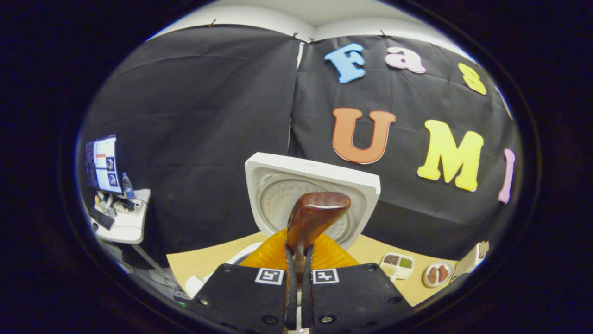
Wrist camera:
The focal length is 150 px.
[INFO] depth at the dark wooden spoon seen at [317, 216]: 0.077 m
[INFO] the surface at [200, 257]-the raised lid seen at [314, 183] closer to camera: the raised lid seen at [314, 183]
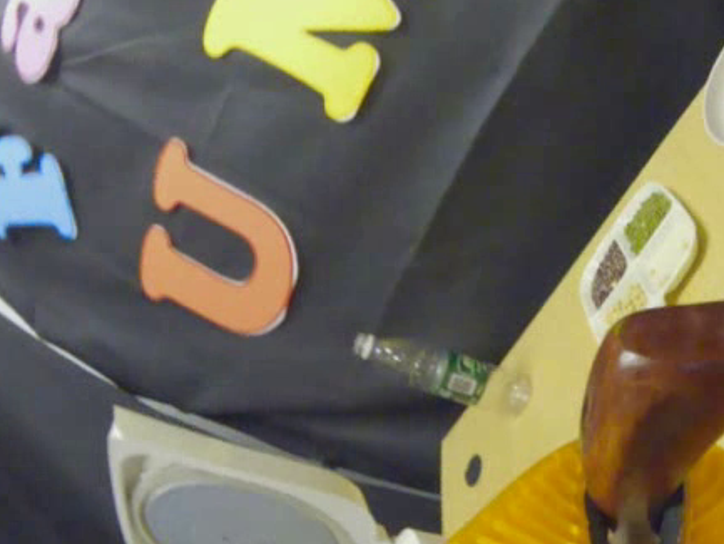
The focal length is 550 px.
[INFO] depth at the surface at [507, 29]: 0.582 m
[INFO] the plastic bottle seen at [423, 369]-the wooden spoon seen at [676, 397] closer to camera: the wooden spoon
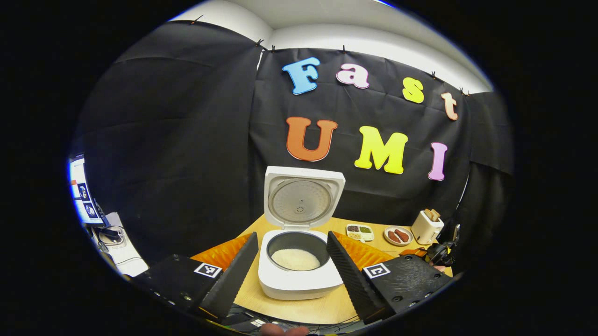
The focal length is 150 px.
[INFO] depth at the divided dish seen at [360, 231]: 0.661 m
[INFO] the surface at [249, 110]-the plate seen at [397, 235] closer to camera: the plate seen at [397, 235]
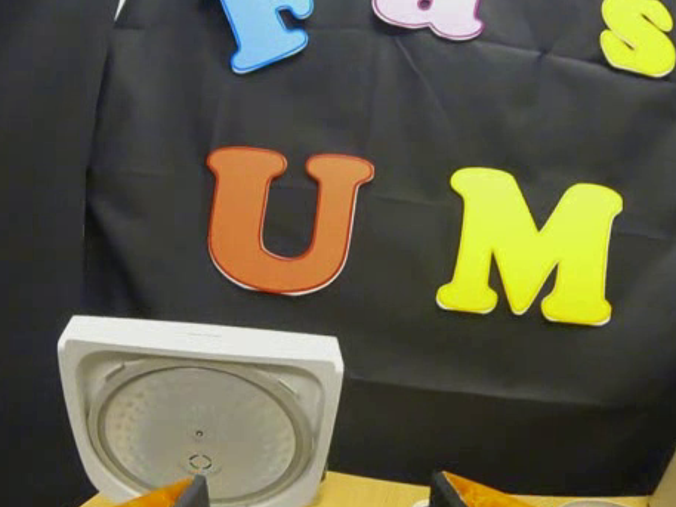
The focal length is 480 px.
[INFO] depth at the surface at [40, 308]: 0.763 m
